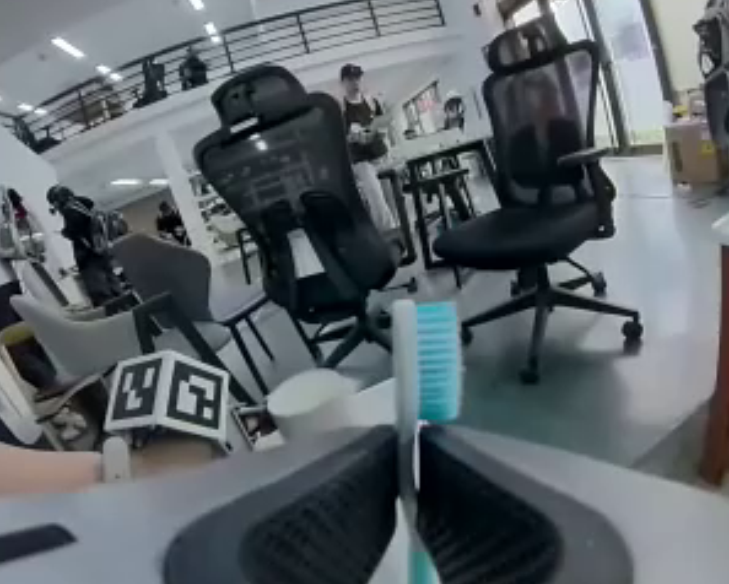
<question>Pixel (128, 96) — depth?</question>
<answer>Looks like 5.126 m.</answer>
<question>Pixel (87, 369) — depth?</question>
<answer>Looks like 0.891 m.</answer>
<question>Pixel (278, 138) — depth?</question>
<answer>Looks like 1.040 m.</answer>
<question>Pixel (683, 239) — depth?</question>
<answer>Looks like 1.546 m.</answer>
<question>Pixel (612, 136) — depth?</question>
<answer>Looks like 3.603 m.</answer>
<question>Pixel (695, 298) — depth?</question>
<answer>Looks like 1.110 m.</answer>
